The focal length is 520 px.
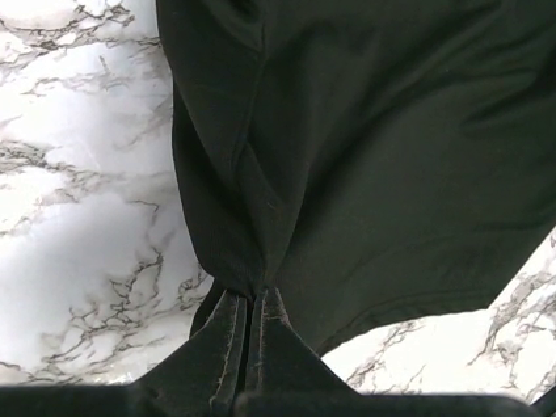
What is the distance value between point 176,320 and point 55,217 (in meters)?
0.08

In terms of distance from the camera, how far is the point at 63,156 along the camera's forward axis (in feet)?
0.86

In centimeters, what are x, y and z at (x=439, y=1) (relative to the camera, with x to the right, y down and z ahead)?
(11.4, -14.6, 36.8)

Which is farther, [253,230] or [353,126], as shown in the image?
[353,126]

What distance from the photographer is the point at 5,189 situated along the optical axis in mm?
252

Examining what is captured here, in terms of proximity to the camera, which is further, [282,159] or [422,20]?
[422,20]

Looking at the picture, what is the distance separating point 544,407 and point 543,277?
10.4 centimetres

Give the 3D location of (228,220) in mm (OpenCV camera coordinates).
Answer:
(-26, 7, 269)

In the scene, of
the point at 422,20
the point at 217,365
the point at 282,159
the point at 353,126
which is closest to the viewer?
the point at 217,365

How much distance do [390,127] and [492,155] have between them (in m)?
0.10

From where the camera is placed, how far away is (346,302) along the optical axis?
12.83 inches

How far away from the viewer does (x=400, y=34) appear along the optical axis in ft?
1.15

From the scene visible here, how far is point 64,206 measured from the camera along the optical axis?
0.862ft

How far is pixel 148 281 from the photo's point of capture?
0.28 metres

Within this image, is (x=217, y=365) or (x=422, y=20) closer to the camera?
(x=217, y=365)

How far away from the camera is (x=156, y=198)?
282 mm

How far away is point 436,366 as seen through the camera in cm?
35.7

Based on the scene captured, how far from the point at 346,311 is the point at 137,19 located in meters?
0.21

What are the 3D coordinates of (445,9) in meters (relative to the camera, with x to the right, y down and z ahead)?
(0.118, -0.141, 0.369)

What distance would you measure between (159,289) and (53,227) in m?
0.06

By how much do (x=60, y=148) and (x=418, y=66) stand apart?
233 mm

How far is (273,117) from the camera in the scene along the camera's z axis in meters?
0.29

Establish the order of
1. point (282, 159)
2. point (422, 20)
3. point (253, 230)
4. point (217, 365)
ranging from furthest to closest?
point (422, 20) → point (282, 159) → point (253, 230) → point (217, 365)
